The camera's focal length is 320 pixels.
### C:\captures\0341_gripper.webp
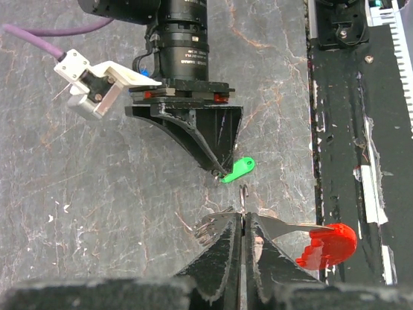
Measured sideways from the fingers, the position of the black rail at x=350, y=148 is 13 centimetres to the right.
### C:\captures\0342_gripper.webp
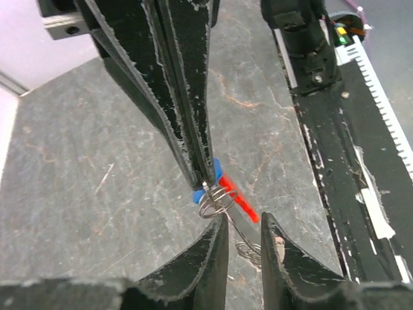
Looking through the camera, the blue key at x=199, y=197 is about 16 centimetres away.
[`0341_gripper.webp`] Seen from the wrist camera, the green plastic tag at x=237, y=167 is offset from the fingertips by 1 centimetre to the left.
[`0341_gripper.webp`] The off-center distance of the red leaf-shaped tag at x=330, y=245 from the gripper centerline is 5 centimetres to the right.
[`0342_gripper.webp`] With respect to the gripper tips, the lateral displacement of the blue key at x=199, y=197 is 2 centimetres to the left.
